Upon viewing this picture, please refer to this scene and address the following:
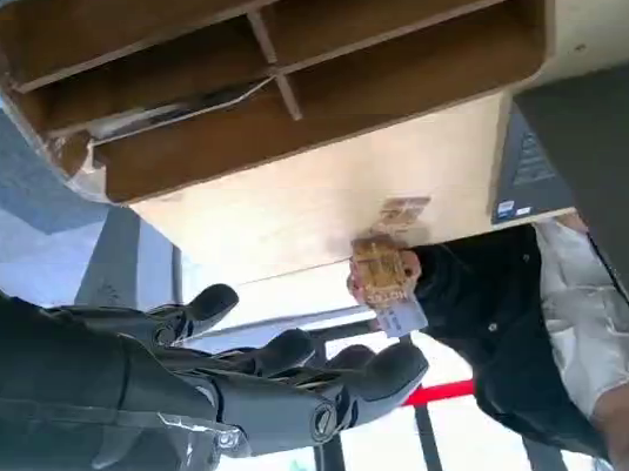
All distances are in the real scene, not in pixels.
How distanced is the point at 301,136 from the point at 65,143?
103 mm

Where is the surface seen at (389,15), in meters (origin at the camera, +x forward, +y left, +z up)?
(0.183, -0.027, 0.079)

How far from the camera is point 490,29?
20.1 cm

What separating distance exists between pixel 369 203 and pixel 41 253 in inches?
76.18

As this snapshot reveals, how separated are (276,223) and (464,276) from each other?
34.3cm

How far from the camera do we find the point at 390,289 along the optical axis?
2.110 feet

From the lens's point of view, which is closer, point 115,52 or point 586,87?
point 115,52

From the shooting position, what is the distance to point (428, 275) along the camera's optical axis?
0.727m

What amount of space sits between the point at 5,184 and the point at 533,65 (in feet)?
5.954

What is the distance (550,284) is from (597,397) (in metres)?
0.172

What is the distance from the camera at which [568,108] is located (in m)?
0.390

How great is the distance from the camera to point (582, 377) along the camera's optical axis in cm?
76.6

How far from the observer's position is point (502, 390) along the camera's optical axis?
808mm

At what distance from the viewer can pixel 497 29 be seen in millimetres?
200

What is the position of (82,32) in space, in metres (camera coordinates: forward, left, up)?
(0.190, 0.089, 0.079)

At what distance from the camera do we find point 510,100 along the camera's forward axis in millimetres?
423

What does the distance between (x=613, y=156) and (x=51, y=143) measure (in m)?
0.343

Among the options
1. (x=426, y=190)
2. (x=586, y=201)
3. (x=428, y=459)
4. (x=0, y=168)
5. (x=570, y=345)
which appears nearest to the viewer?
(x=586, y=201)

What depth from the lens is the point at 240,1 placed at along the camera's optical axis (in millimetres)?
172

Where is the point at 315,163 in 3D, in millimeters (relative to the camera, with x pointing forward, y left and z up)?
(470, 0, 66)

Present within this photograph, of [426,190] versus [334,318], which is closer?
[426,190]

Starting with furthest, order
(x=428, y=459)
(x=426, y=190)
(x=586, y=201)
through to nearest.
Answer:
(x=428, y=459), (x=426, y=190), (x=586, y=201)
